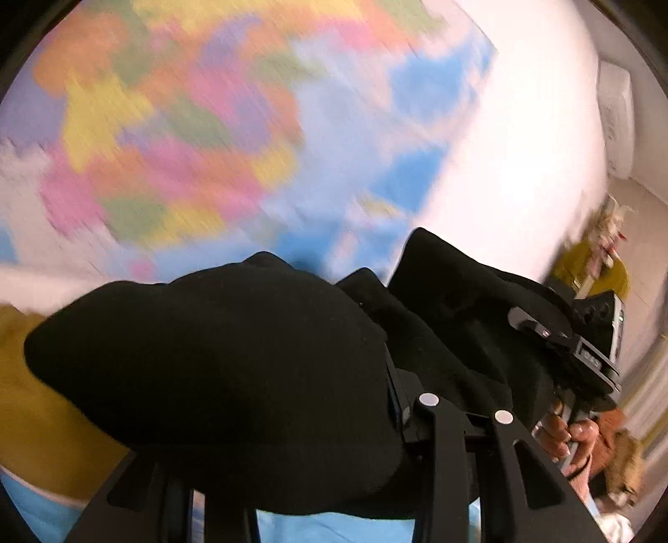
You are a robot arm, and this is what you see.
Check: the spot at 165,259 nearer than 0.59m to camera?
Yes
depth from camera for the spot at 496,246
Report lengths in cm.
It's 60.6cm away.
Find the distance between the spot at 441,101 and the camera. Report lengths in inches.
About 12.7in.
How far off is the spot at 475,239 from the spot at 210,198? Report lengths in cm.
That's roughly 55.7cm.
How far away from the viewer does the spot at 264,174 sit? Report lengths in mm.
I'd estimate 289mm.
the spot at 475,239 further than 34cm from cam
Yes
